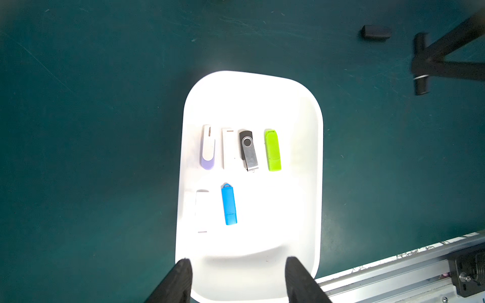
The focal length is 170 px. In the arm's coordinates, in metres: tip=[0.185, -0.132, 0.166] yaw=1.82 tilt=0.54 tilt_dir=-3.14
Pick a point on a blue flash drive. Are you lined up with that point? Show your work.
Blue flash drive: at (228, 191)
Spot straight below the gripper: (225, 202)
Offset right in the picture: about 0.004 m
Offset up in the picture: about 0.015 m
Picture right, in the arm's axes = (cos(yaw), sin(yaw)) = (cos(1.82), sin(1.82)) = (-0.247, 0.969)
Picture up, in the arm's axes = (-sin(yaw), cos(yaw)) = (-0.969, -0.247)
Move = offset right * picture right + offset up * picture up = 0.004 * (-0.247, 0.969) + 0.015 * (-0.969, -0.247) = (-0.016, 0.000) m
Goal = tip + move = (0.185, -0.132) + (-0.016, 0.000) = (0.169, -0.132) m
Distance to move = sqrt((-0.016)^2 + 0.000^2) = 0.016 m
Lined up (within 0.02 m)? 0.016 < 0.02, so yes
